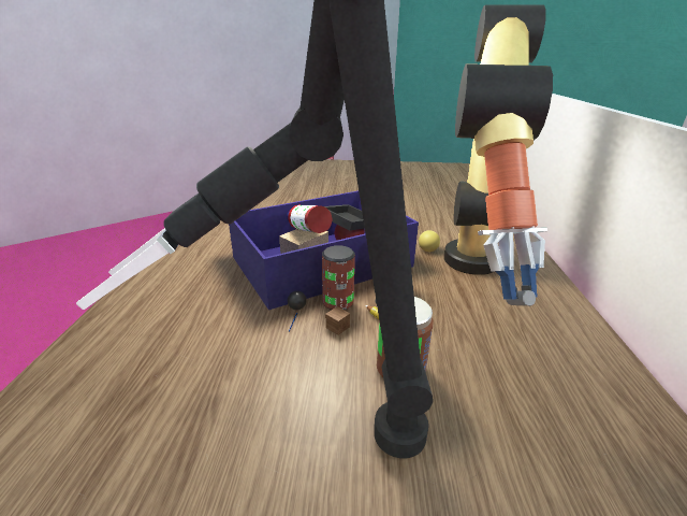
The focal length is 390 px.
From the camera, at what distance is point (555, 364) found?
0.681 metres

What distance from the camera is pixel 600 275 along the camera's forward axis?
897mm

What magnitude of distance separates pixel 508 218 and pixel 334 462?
1.339 ft

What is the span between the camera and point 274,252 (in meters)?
1.032

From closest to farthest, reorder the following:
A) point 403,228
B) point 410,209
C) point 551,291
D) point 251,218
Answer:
point 403,228 → point 551,291 → point 251,218 → point 410,209

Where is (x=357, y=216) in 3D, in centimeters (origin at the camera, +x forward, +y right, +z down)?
(104.5, 3.9, -11.0)

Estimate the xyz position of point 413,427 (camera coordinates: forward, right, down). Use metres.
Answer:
(0.519, 0.093, 0.224)

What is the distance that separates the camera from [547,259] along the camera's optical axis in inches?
40.18

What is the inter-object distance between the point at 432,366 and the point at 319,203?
1.824ft

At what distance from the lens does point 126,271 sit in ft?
1.217

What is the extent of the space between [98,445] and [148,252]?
0.344 meters

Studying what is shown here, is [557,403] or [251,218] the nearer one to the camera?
[557,403]

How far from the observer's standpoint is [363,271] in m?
0.899

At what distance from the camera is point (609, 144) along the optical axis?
884 millimetres

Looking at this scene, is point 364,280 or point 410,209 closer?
point 364,280

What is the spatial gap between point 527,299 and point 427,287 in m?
0.347

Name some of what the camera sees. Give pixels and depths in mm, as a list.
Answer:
- bottle (310, 218): 850 mm
- tray (349, 214): 1051 mm
- ball (296, 300): 789 mm
- block (337, 320): 729 mm

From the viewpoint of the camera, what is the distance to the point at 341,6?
293mm
